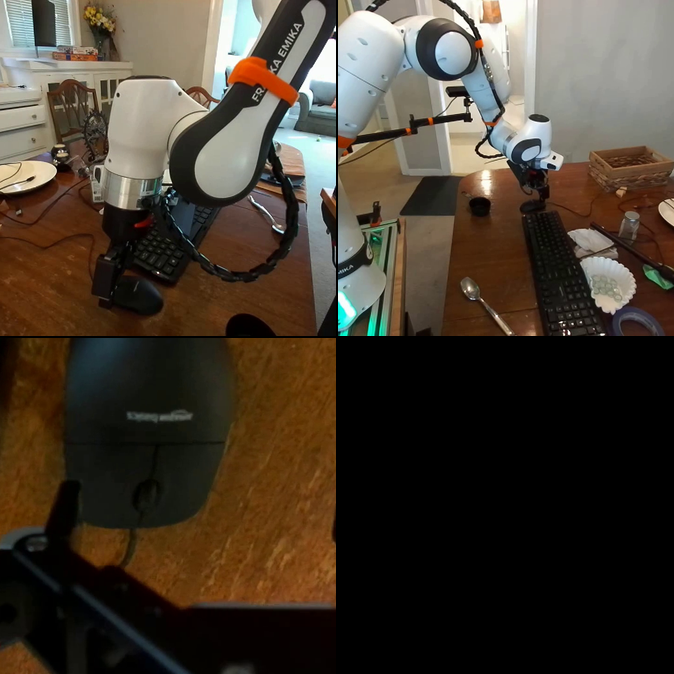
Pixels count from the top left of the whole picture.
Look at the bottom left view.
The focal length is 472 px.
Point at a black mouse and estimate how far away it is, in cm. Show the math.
Location: (150, 363)
Endpoints: (65, 386), (235, 386)
Size in the image = 235 - 65 = 170 px
Real size ≈ 5.9 cm
Distance from the camera = focal length × real size / size in the image = 472 × 5.9 / 170 = 16.4 cm
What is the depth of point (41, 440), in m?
0.185
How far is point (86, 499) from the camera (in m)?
0.176
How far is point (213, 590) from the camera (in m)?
0.236
